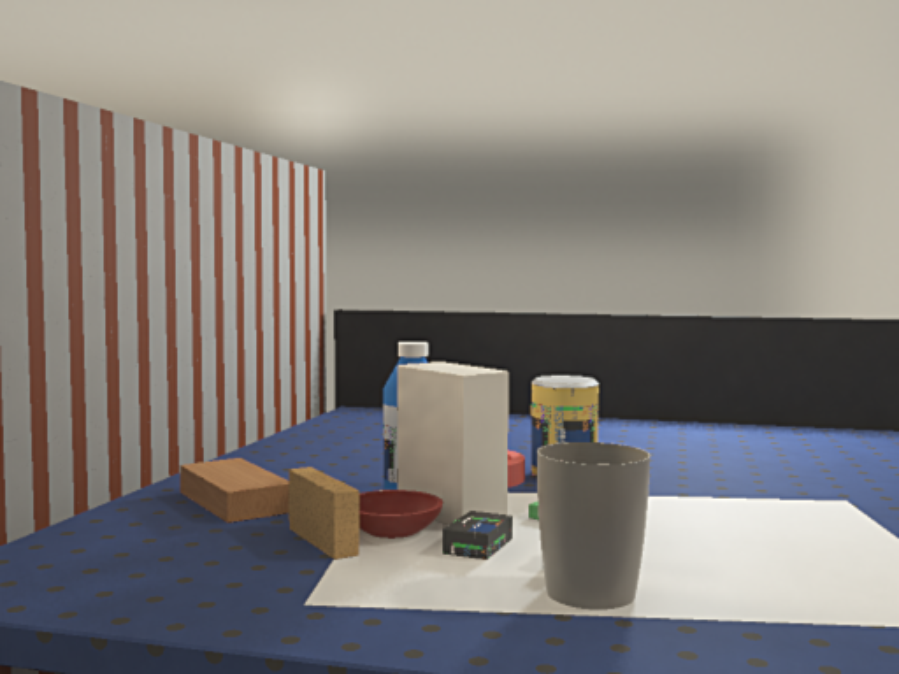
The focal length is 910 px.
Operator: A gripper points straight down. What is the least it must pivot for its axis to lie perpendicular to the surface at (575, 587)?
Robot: 82°
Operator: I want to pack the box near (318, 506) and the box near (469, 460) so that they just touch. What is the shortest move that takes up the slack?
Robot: 10 cm
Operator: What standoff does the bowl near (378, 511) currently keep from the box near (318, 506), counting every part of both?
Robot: 1 cm
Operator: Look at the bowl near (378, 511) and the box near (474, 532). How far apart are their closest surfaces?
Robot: 2 cm
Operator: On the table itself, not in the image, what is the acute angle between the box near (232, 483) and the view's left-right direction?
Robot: 56°
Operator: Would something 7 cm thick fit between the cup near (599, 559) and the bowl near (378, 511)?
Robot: Yep
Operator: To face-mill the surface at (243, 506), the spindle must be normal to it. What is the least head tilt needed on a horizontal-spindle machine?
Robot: 0°
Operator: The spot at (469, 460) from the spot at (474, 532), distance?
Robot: 9 cm
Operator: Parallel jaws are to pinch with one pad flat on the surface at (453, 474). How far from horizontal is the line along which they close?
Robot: 0°
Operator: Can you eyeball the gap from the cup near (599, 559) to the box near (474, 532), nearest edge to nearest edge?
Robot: 7 cm
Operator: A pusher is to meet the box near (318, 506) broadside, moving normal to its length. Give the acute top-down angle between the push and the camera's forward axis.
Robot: 59°
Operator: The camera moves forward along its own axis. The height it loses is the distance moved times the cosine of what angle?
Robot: 86°
